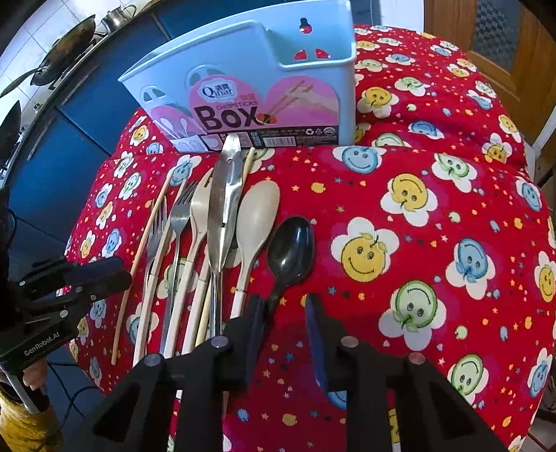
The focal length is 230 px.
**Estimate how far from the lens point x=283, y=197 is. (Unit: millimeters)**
About 152 mm.

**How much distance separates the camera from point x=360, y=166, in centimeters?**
About 15 cm from the camera.

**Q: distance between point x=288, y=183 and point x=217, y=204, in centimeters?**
Roughly 5 cm.

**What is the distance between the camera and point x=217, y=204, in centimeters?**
Its depth is about 15 cm.

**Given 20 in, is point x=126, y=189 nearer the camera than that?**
Yes.

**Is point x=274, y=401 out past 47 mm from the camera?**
Yes.

